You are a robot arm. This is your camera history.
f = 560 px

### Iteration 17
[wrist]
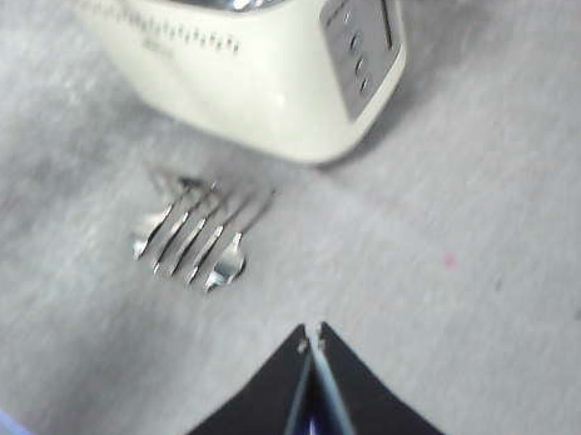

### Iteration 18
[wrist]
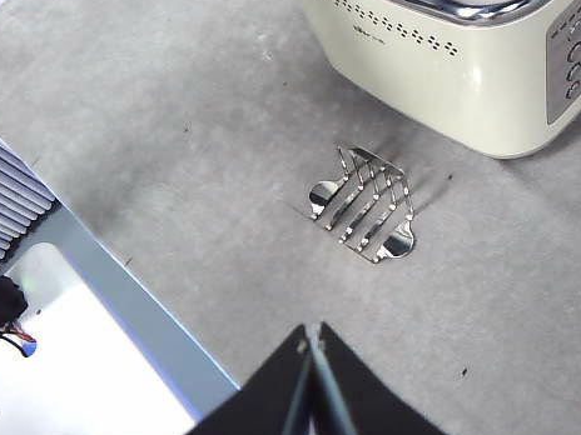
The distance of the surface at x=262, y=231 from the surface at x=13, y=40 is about 0.54 m.
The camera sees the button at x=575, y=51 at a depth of 0.37 m.
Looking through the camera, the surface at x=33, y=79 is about 0.77 m away.
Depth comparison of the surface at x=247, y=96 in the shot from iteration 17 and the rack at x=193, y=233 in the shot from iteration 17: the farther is the rack at x=193, y=233 in the shot from iteration 17.
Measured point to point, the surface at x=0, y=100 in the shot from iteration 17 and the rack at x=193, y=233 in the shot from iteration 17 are 0.31 m apart.
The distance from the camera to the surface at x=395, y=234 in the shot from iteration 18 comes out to 0.48 m.
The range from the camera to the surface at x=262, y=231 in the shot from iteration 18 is 0.53 m.
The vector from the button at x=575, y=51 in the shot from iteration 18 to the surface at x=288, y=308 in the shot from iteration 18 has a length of 0.29 m.
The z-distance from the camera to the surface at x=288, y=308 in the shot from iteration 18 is 0.49 m.
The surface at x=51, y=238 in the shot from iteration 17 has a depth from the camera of 0.51 m.
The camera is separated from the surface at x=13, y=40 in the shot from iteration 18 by 0.82 m.
